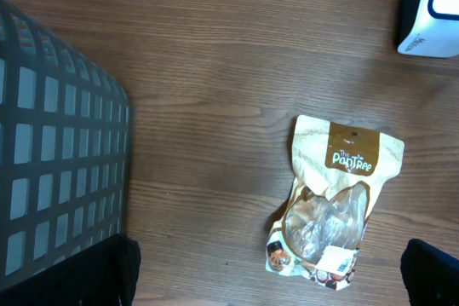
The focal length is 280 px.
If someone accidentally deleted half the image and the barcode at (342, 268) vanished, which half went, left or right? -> right
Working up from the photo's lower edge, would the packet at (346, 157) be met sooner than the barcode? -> no
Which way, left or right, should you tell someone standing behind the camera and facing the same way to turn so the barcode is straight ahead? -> right
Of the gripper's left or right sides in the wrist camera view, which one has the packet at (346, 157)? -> right
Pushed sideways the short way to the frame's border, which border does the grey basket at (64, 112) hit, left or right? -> left
